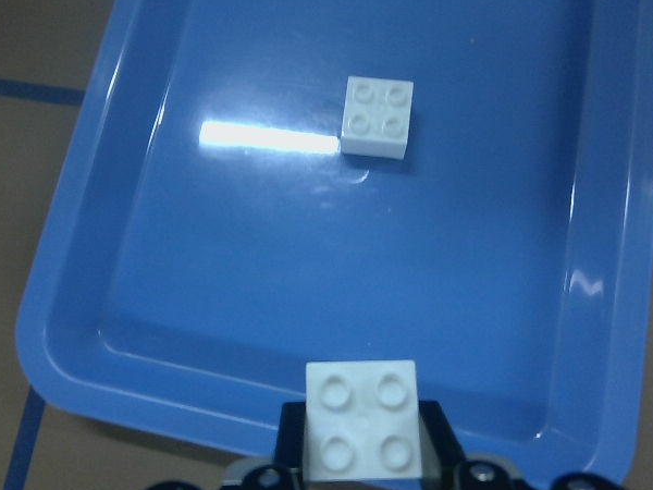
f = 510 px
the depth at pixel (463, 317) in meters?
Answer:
0.239
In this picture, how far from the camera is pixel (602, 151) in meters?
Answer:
0.238
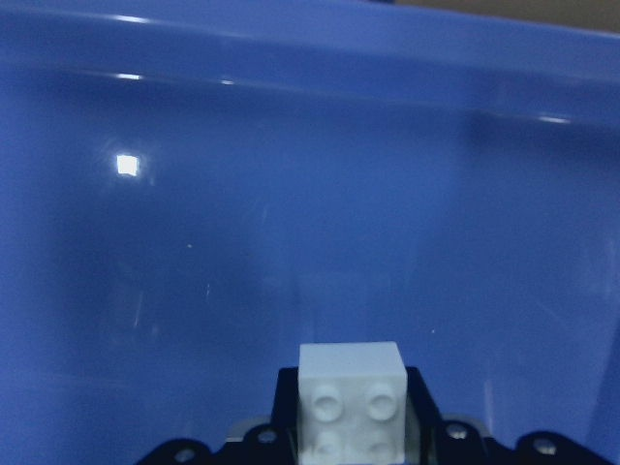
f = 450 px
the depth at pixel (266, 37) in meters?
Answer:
0.131
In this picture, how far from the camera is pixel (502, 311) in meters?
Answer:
0.184
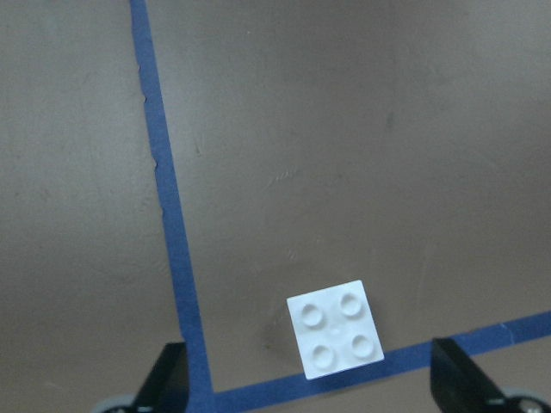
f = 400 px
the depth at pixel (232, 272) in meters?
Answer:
0.184
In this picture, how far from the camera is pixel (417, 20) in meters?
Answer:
0.211
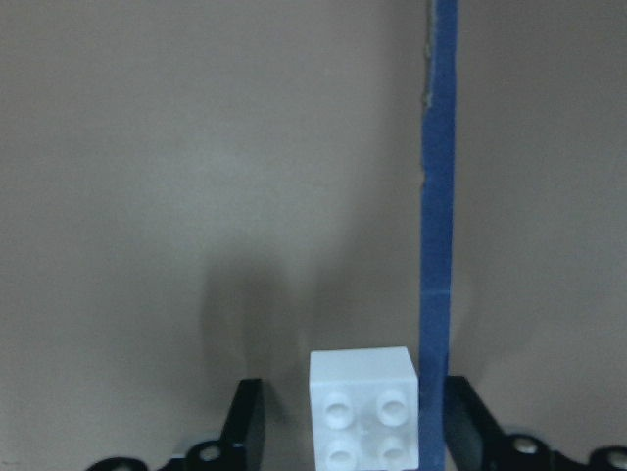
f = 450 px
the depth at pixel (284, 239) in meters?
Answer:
0.144
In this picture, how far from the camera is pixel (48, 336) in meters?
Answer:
0.151
